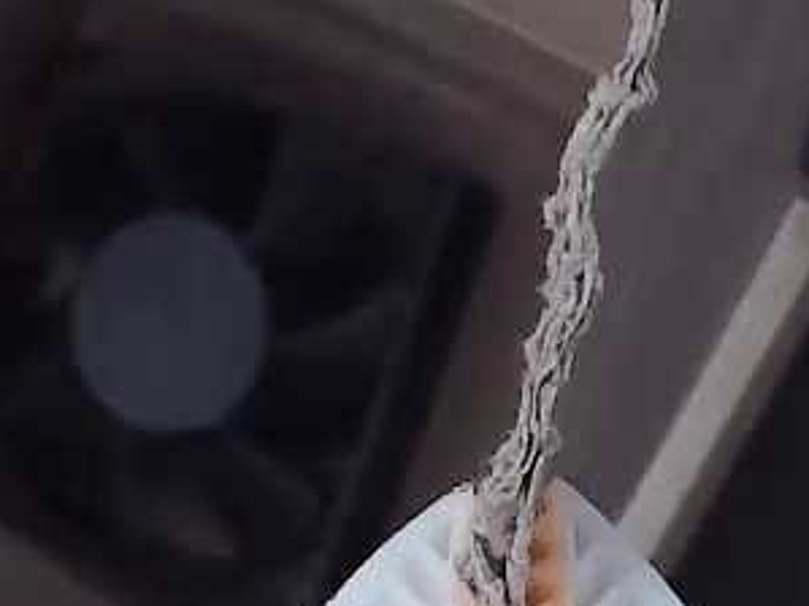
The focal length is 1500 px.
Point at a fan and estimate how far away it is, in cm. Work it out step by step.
Pixel: (188, 353)
Endpoints: (113, 583), (274, 112)
Apparent size = sqrt((274 - 113)**2 + (583 - 112)**2) = 498 px
Real size ~ 9.9 cm
Depth = focal length * real size / apparent size = 1500 * 9.9 / 498 = 29.8 cm
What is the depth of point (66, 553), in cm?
28.5
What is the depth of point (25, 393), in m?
0.290
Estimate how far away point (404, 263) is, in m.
0.278
